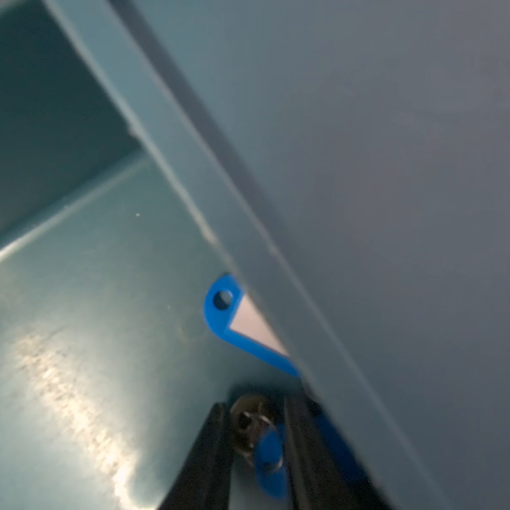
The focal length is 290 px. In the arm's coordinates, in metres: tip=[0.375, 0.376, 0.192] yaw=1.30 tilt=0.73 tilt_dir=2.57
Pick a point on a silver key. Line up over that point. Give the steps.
Silver key: pixel (249, 424)
Spot straight below the gripper: (244, 418)
Offset right in the image ~ 0.000 m
Offset up in the image ~ -0.001 m
Image right, in the arm's axes = (cos(yaw), sin(yaw)) = (cos(1.30), sin(1.30)) = (0.267, 0.964)
Image up, in the arm's axes = (-sin(yaw), cos(yaw)) = (-0.964, 0.267)
Move = offset right * image right + offset up * image up = 0.000 * (0.267, 0.964) + (-0.001) * (-0.964, 0.267) = (0.001, 0.000) m
New position = tip + move = (0.375, 0.376) + (0.001, 0.000) = (0.376, 0.376) m
Distance to move = sqrt(0.001**2 + 0.000**2) = 0.001 m
Already lined up (within 0.02 m)? 0.001 < 0.02, so yes
